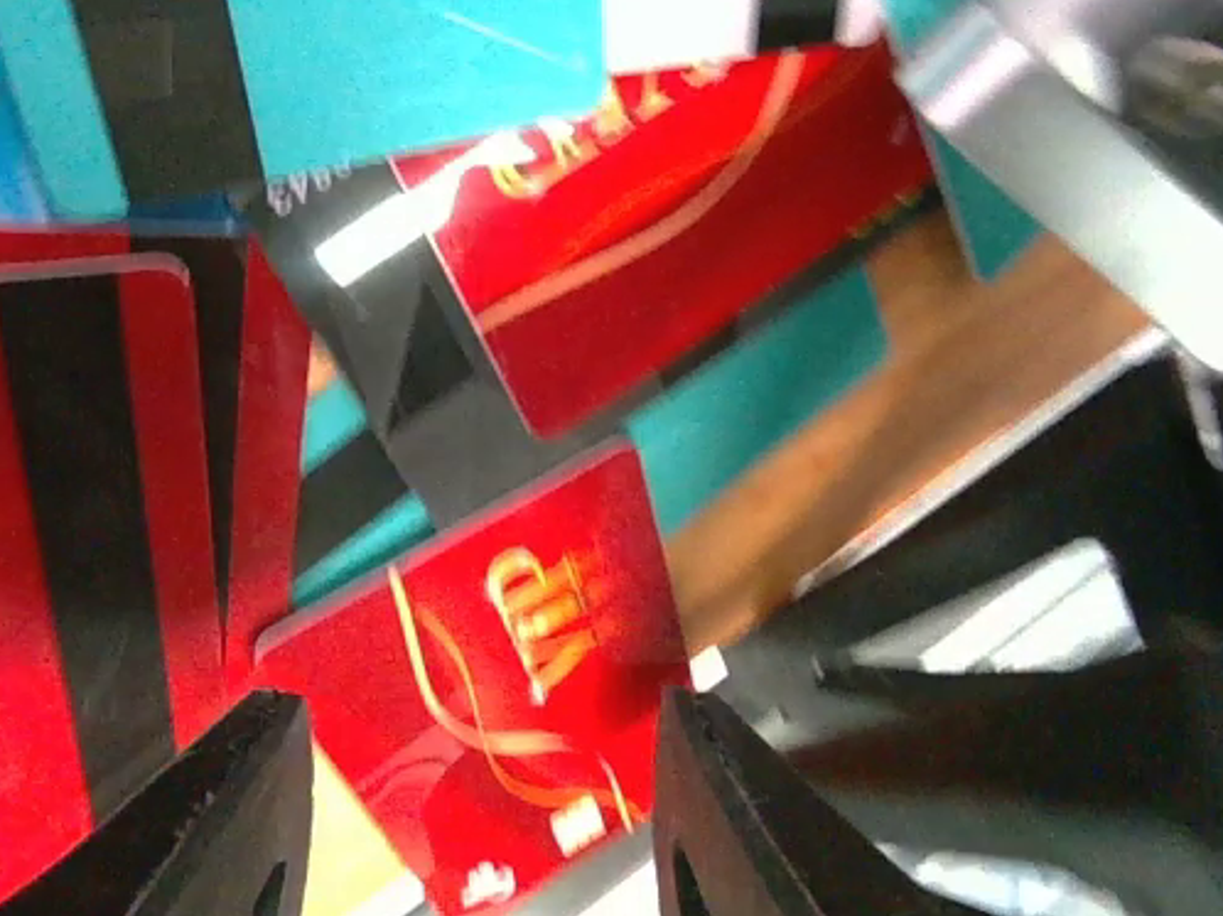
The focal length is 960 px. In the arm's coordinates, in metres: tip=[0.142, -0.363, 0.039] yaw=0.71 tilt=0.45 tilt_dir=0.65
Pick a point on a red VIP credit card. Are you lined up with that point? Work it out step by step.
Red VIP credit card: pixel (480, 686)
Going straight down, the gripper lands at: (386, 584)
Offset right in the image: about 0.013 m
Offset up in the image: about -0.023 m
Image right, in the arm's axes = (cos(yaw), sin(yaw)) = (cos(0.71), sin(0.71)) = (0.758, 0.652)
Image up, in the arm's axes = (-sin(yaw), cos(yaw)) = (-0.652, 0.758)
Move = offset right * image right + offset up * image up = 0.013 * (0.758, 0.652) + (-0.023) * (-0.652, 0.758) = (0.025, -0.009) m
New position = tip + move = (0.142, -0.363) + (0.025, -0.009) = (0.167, -0.372) m
Distance to move = sqrt(0.025^2 + (-0.009)^2) = 0.027 m
Lined up (within 0.02 m)? 0.027 >= 0.02, so no
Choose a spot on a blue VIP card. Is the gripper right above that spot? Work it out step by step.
Blue VIP card: pixel (229, 3)
Going straight down, the gripper lands at: (386, 584)
Offset right in the image: about -0.011 m
Offset up in the image: about 0.067 m
Image right, in the arm's axes = (cos(yaw), sin(yaw)) = (cos(0.71), sin(0.71)) = (0.758, 0.652)
Image up, in the arm's axes = (-sin(yaw), cos(yaw)) = (-0.652, 0.758)
Move = offset right * image right + offset up * image up = -0.011 * (0.758, 0.652) + 0.067 * (-0.652, 0.758) = (-0.052, 0.044) m
New position = tip + move = (0.142, -0.363) + (-0.052, 0.044) = (0.090, -0.319) m
Distance to move = sqrt((-0.052)^2 + 0.044^2) = 0.068 m
Lined up (within 0.02 m)? 0.068 >= 0.02, so no
